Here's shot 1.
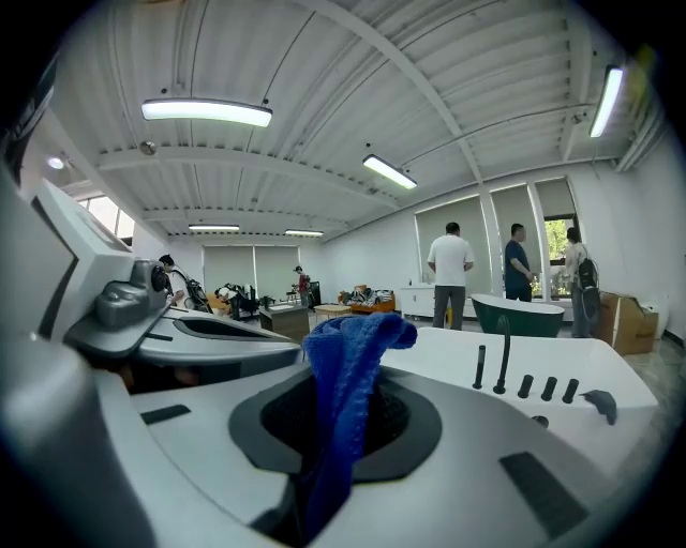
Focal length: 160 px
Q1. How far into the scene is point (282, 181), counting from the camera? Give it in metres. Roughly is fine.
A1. 2.6 meters

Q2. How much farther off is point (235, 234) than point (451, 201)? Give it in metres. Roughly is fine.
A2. 1.4 meters

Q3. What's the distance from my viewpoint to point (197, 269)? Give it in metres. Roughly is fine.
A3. 3.8 meters

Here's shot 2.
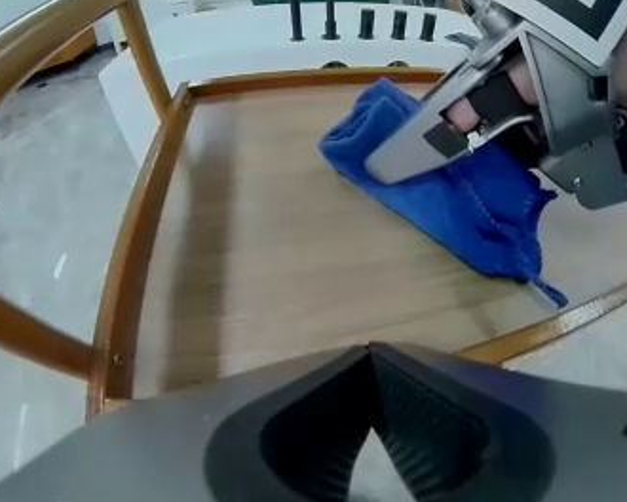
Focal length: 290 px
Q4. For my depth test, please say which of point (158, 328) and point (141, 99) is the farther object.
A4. Point (141, 99)

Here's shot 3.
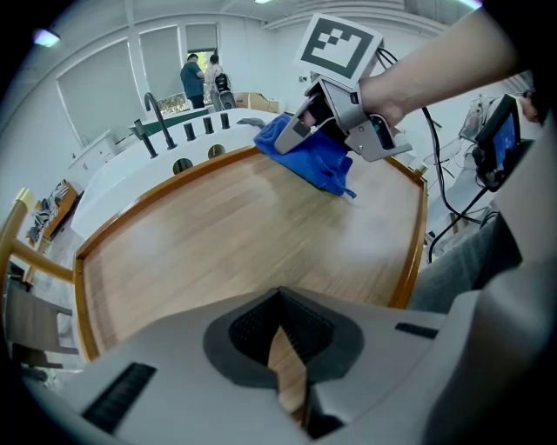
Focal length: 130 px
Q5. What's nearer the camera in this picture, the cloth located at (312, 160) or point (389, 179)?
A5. The cloth located at (312, 160)

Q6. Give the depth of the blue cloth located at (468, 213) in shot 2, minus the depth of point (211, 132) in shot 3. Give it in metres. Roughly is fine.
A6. -0.4 meters

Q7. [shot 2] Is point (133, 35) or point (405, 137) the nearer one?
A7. Point (405, 137)

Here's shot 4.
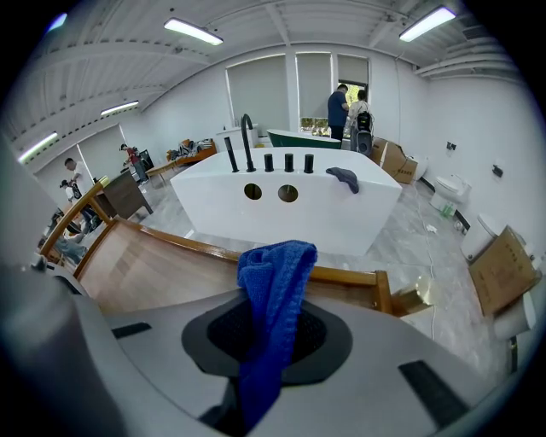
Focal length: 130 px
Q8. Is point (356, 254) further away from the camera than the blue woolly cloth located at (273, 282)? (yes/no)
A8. Yes

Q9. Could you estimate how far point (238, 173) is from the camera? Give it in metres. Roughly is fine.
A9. 0.7 meters

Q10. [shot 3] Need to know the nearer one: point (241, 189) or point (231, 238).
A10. Point (231, 238)

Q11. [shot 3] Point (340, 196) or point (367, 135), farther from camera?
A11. Point (340, 196)

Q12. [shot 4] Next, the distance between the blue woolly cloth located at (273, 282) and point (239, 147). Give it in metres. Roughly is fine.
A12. 3.6 meters

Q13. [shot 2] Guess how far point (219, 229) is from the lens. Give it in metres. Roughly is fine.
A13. 0.2 meters

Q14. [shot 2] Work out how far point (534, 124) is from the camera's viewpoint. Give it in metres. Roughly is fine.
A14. 0.1 meters

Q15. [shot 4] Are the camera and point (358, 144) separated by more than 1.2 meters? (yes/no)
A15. Yes

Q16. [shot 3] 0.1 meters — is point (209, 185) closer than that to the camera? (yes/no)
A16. No

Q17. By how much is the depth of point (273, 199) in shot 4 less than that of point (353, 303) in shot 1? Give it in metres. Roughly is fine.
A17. 3.9 meters

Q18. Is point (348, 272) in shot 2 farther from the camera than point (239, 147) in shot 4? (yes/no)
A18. No

